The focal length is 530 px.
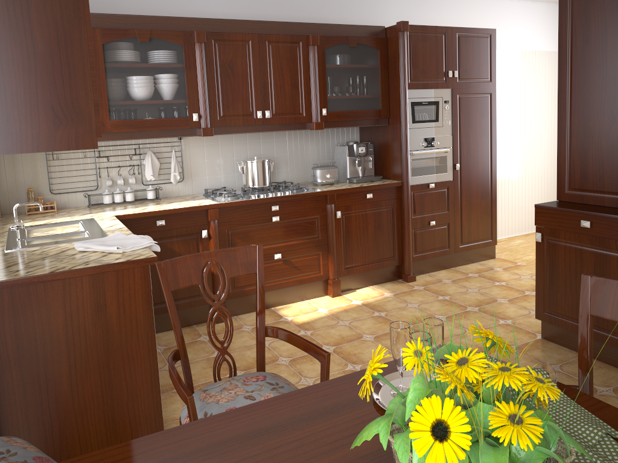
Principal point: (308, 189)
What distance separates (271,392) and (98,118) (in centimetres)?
122

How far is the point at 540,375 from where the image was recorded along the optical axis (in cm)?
75

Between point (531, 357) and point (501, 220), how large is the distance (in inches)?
115

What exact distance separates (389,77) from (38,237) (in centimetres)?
278

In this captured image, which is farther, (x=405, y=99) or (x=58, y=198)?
(x=405, y=99)

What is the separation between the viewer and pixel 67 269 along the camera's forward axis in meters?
2.01

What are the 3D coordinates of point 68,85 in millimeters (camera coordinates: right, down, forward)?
(-884, -379, 1961)

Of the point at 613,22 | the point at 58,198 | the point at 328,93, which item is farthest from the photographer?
the point at 328,93

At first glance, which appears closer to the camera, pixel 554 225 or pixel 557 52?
pixel 554 225

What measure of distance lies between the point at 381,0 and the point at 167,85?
2.22 m

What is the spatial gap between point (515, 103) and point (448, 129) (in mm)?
1546

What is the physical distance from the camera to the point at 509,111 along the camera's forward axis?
18.2ft

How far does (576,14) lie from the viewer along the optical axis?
2829 mm

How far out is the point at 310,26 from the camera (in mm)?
3900

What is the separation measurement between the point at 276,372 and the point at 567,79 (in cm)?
224

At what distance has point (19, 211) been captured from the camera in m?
3.53

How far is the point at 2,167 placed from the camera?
11.3ft

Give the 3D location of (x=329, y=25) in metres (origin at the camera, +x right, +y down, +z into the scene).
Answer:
(0.15, -1.22, 3.97)

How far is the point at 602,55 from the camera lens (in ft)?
8.94

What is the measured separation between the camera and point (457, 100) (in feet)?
14.6

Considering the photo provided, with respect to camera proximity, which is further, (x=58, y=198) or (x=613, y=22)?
(x=58, y=198)

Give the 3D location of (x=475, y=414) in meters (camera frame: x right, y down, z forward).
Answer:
(0.24, 0.32, 0.76)

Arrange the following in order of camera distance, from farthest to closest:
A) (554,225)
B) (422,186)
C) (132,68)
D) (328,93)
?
1. (422,186)
2. (328,93)
3. (132,68)
4. (554,225)
